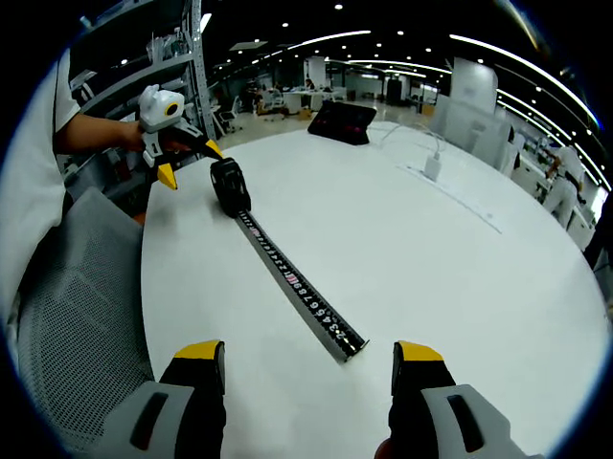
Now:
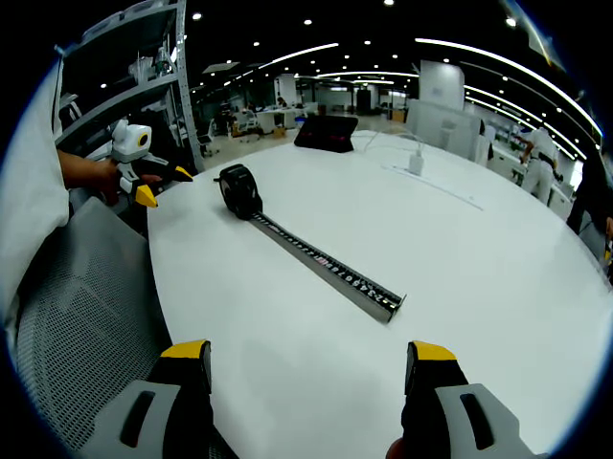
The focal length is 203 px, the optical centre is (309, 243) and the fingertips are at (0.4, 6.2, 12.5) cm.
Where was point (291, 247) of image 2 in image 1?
[266, 256]
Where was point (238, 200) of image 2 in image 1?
[225, 196]
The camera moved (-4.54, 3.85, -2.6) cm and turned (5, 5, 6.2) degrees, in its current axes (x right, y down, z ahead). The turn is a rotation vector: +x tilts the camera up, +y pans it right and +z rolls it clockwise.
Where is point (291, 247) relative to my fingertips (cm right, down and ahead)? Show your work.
Match in image 1: (266, 256)
Lens distortion: small
With the camera's turn undone = (266, 256) rotated by (-5, -5, -6.2) degrees = (249, 280)
Parallax in x = 249 - 291 = -42 px
Pixels from centre = 249 - 309 = -60 px
Depth = (focal length · move right - pixels from centre · move ahead) / parallax = (203 · (-4.54) - (-60) · (-2.6)) / (-42) = (-921.62 - 156) / (-42) = -1077.62 / (-42) = 25.7 cm
Right of the camera = (x - centre x) · depth / focal length = (291 - 309) · 25.7 / 203 = -2.3 cm
Down from the camera = (y - centre y) · depth / focal length = (247 - 243) · 25.7 / 203 = 0.5 cm
From the fingertips = (right, down, depth) - fingertips = (-2.3, 0.5, 25.7) - (0.4, 6.2, 12.5) = (-2.7, -5.7, 13.2) cm
Is that point where the fingertips would close? no
